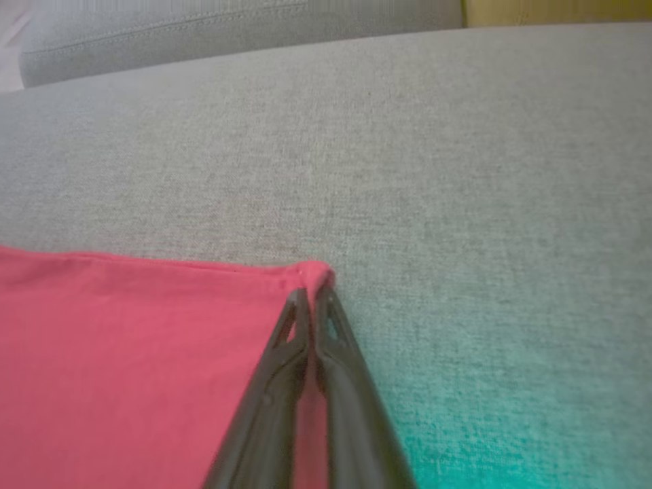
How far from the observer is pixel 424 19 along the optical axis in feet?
1.175

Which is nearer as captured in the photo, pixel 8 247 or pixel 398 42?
pixel 8 247

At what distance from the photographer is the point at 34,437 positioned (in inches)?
3.40

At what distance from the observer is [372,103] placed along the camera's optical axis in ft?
0.540

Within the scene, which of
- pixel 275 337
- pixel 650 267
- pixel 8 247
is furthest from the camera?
pixel 8 247

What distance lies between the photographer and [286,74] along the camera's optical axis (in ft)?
0.637

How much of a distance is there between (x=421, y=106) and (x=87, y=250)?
15.7 cm

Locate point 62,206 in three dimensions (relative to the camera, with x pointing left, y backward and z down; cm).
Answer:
(12.2, -14.8, -1.8)

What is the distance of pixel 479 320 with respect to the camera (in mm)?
99

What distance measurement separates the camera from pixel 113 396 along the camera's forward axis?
9.1 cm

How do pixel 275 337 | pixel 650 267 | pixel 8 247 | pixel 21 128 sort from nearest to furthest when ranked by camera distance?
pixel 275 337 < pixel 650 267 < pixel 8 247 < pixel 21 128

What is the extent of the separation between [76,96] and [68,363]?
20.2 cm

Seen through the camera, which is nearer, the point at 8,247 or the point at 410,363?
the point at 410,363

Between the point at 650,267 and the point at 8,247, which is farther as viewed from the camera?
the point at 8,247

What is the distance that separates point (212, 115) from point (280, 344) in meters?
0.140

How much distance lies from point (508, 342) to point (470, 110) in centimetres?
10.5

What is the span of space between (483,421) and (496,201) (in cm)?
7.5

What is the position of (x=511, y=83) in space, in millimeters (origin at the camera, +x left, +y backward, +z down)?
(-87, -165, -75)

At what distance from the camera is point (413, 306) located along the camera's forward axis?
103 mm

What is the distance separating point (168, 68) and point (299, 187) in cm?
16.2

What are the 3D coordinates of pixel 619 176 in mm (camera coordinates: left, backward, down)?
(-106, -125, -24)

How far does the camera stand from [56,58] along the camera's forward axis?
0.387 meters

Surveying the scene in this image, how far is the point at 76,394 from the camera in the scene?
9.3 centimetres
